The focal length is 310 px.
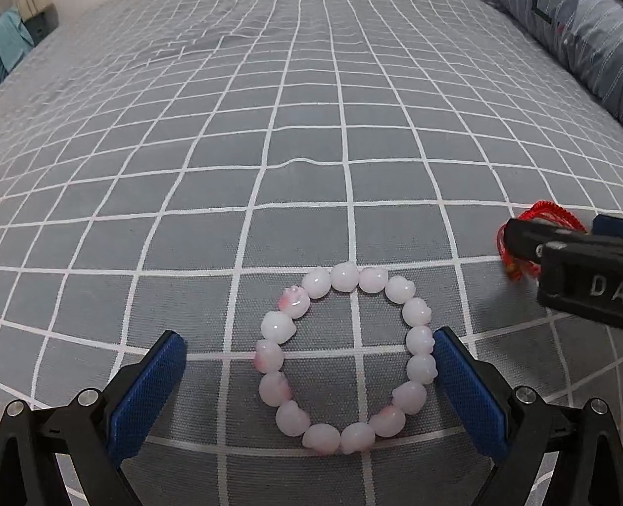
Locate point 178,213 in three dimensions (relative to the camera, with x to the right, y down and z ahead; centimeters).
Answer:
(-6.9, -2.0, 14.8)

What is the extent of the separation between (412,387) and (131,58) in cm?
52.0

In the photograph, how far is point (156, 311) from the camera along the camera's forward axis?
11.6 cm

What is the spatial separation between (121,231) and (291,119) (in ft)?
0.443

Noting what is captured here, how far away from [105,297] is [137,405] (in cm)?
7.3

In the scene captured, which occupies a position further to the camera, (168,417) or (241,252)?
(241,252)

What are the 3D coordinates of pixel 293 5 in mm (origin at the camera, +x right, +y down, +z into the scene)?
(-32, -477, 442)

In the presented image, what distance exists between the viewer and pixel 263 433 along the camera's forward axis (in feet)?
0.297

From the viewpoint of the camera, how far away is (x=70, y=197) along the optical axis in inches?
6.27

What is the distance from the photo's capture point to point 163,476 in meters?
0.078

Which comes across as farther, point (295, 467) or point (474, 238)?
point (474, 238)

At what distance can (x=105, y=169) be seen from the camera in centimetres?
17.4

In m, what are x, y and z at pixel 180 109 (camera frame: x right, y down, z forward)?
(-0.109, -0.121, 0.218)

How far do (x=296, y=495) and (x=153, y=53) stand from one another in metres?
0.505

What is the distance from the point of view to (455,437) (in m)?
0.088

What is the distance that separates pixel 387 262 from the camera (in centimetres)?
13.1

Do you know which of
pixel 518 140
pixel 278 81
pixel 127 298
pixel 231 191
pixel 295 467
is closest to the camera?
pixel 295 467

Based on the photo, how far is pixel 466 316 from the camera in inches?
4.54

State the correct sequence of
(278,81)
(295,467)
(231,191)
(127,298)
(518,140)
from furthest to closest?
(278,81) > (518,140) > (231,191) > (127,298) > (295,467)

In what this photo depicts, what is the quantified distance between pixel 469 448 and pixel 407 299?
0.066m

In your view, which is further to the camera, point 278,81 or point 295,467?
point 278,81

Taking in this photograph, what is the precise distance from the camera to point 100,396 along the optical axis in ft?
0.202

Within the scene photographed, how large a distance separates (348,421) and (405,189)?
11.9 centimetres
